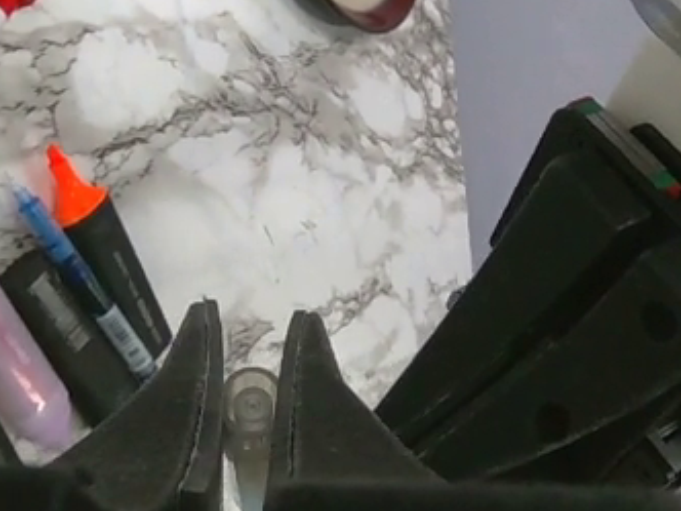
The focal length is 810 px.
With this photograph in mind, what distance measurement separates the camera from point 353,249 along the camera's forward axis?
0.510 m

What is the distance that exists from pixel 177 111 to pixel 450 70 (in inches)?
13.68

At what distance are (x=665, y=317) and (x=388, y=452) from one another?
90 mm

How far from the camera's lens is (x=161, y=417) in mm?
94

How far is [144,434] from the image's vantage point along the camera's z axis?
89 mm

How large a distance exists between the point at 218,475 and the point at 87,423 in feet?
0.824

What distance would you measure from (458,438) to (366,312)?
0.341 m

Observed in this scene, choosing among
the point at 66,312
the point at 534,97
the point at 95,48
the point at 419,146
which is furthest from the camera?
the point at 534,97

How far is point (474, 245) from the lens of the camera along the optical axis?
0.710m

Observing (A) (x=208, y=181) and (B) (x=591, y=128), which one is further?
(A) (x=208, y=181)

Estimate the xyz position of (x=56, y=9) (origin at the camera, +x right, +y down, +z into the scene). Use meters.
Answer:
(-0.112, -0.097, 0.309)

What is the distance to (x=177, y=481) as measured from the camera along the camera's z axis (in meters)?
0.074

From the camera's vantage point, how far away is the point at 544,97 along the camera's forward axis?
678 millimetres

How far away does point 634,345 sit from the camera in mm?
160

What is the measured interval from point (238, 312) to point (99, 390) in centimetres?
11.2

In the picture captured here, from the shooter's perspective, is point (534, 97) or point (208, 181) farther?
point (534, 97)

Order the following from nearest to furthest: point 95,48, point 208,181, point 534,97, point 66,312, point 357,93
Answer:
1. point 66,312
2. point 95,48
3. point 208,181
4. point 357,93
5. point 534,97

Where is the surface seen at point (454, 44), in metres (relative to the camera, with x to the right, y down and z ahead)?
(0.099, -0.185, 0.704)

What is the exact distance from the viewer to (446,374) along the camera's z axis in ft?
0.612

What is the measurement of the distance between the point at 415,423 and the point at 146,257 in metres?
0.195

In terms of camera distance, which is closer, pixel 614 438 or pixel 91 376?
pixel 614 438

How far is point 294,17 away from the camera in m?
0.460

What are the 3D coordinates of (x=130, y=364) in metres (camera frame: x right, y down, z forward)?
(-0.084, 0.043, 0.319)
